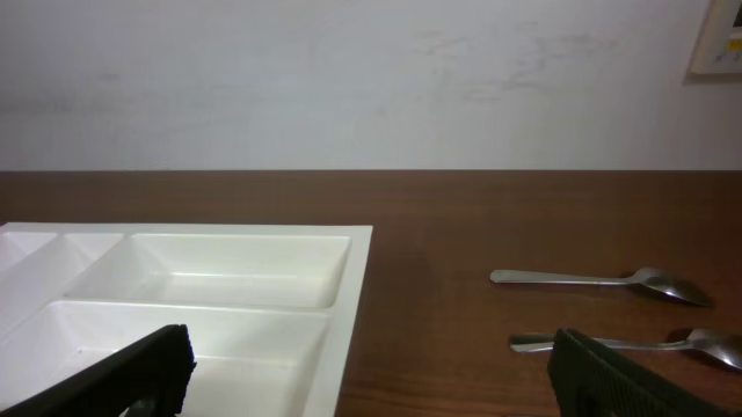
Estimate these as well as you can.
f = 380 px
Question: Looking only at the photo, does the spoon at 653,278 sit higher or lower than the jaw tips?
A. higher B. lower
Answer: A

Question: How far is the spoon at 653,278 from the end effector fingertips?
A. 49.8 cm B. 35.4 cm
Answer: B

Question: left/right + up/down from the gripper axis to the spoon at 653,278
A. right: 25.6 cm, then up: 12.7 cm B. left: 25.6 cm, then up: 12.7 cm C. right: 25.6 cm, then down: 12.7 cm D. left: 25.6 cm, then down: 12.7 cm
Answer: C

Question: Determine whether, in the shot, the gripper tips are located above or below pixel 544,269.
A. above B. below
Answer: B

